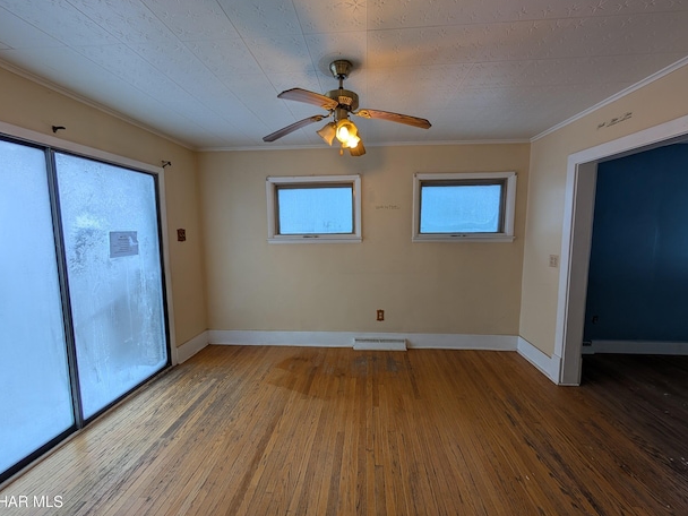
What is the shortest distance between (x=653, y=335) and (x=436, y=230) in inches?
107

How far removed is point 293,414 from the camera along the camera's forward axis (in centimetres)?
216

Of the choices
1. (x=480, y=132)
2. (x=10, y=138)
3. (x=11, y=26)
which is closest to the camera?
(x=11, y=26)

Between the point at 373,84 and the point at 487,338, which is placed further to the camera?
the point at 487,338

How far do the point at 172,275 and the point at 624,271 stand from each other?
5.00m

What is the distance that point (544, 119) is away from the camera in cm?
239

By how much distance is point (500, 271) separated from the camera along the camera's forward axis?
315 cm

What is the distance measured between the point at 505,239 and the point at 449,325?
47.3 inches

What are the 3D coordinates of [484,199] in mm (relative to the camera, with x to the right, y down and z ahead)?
(1677, -692, 3146)

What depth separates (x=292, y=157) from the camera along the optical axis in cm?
319

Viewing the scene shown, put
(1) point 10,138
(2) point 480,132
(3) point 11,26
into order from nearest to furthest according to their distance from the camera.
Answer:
(3) point 11,26 < (1) point 10,138 < (2) point 480,132

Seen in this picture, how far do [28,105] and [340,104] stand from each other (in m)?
1.94

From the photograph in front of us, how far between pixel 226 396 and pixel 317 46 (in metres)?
2.71

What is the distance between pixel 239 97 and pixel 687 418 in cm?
415

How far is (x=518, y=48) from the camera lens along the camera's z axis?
140 centimetres

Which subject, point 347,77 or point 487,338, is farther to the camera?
point 487,338

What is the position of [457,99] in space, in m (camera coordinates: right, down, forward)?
(0.87, -1.20, 2.00)

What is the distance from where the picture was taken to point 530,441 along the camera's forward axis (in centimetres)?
184

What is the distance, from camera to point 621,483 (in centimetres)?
153

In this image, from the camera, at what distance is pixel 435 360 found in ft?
9.86

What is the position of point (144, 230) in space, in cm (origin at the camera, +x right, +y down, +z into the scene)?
(-190, -27, 259)

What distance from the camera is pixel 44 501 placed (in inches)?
59.1
